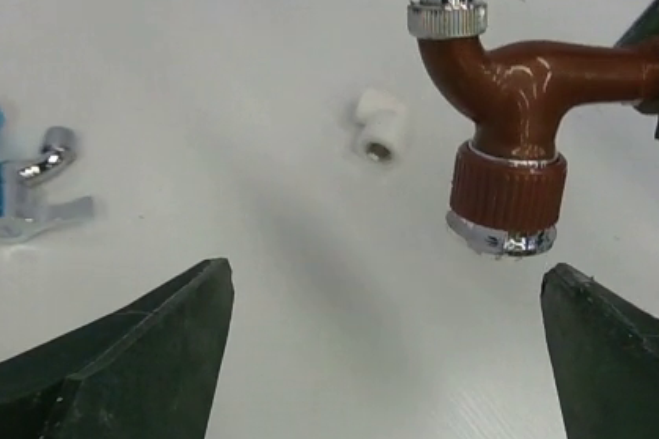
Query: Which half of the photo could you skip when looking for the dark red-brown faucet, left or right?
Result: Left
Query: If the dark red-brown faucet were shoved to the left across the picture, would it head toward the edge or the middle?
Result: The middle
